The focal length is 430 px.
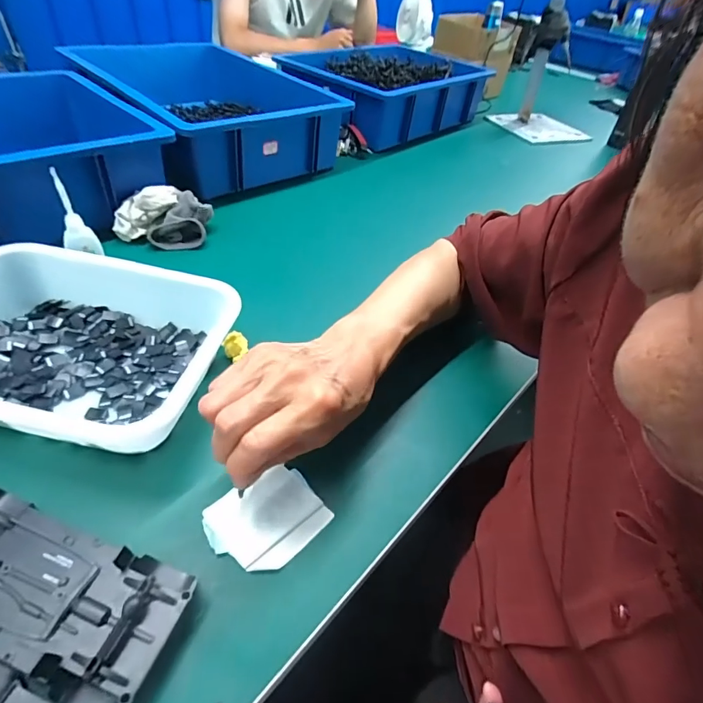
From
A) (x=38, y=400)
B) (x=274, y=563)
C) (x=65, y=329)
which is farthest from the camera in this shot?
(x=65, y=329)

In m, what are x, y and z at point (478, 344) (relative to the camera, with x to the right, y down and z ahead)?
(0.141, -0.007, 0.484)

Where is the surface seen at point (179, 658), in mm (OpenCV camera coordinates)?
(-100, 178, 253)

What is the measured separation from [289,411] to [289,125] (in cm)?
53.1

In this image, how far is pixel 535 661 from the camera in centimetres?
30.9

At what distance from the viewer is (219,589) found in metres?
0.280

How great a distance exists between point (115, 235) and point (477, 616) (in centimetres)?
57.6

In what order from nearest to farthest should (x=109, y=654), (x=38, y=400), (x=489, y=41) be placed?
(x=109, y=654), (x=38, y=400), (x=489, y=41)

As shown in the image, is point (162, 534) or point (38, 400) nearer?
point (162, 534)

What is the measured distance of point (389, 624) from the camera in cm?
39.5

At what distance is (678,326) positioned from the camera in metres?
0.077

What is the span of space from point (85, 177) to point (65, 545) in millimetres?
403

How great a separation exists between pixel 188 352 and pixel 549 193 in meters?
1.021

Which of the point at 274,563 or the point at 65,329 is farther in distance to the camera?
the point at 65,329

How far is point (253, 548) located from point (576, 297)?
280 mm

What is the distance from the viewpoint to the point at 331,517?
0.321 metres

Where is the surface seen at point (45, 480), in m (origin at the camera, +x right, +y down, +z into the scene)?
(-0.225, 0.095, 0.320)

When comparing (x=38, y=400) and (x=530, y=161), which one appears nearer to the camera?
(x=38, y=400)

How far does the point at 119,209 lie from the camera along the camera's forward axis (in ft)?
1.737

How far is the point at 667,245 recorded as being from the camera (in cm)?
9.0

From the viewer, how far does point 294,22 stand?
57.67 inches

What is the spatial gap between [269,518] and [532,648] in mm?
209

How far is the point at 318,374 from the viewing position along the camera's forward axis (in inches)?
11.33
